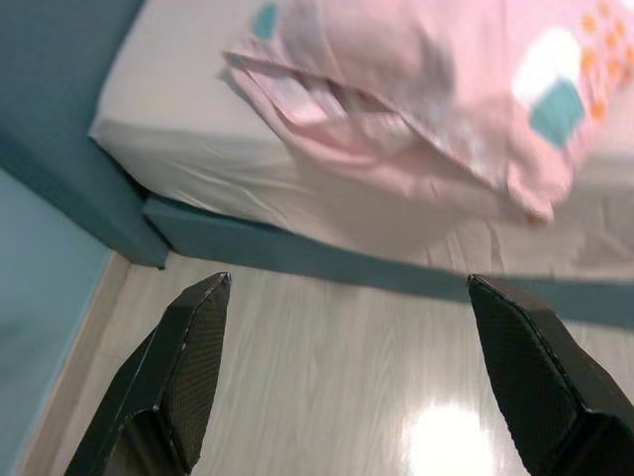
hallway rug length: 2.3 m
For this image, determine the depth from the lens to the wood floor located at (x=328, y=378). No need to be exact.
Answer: 76 centimeters
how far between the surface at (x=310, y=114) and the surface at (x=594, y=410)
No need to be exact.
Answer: 44 centimeters
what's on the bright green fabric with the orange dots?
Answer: the fabric's pink, not bright green
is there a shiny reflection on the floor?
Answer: yes, there's a bright glare on the floor.
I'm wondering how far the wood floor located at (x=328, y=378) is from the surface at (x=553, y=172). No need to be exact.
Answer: 56 centimeters
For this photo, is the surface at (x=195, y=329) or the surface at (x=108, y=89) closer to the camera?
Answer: the surface at (x=195, y=329)
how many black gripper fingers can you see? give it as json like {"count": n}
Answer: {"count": 2}
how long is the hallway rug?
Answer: 2.3 m
